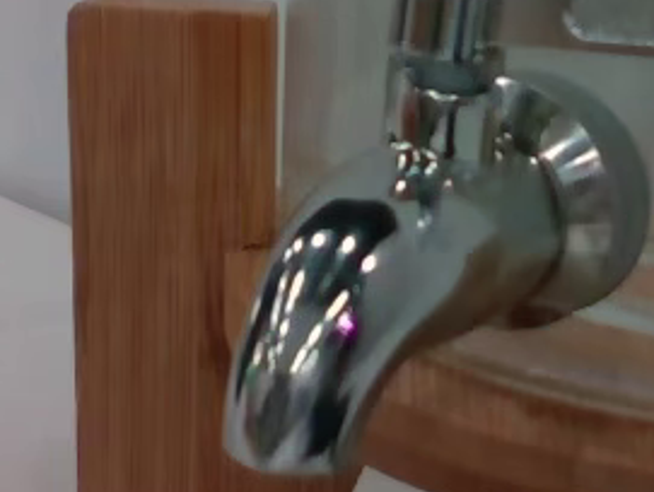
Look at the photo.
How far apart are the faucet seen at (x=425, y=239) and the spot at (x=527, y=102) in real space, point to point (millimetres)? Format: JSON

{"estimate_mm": 27}

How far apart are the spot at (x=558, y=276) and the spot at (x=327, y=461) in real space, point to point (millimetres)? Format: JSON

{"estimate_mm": 43}

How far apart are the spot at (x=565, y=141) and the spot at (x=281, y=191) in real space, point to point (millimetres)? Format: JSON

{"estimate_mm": 81}

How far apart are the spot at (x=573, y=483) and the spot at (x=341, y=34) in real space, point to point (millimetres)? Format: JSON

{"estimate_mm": 71}

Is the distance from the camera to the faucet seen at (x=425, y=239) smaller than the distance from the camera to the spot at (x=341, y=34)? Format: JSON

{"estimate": true}

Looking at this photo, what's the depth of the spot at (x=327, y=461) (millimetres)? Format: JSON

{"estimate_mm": 157}

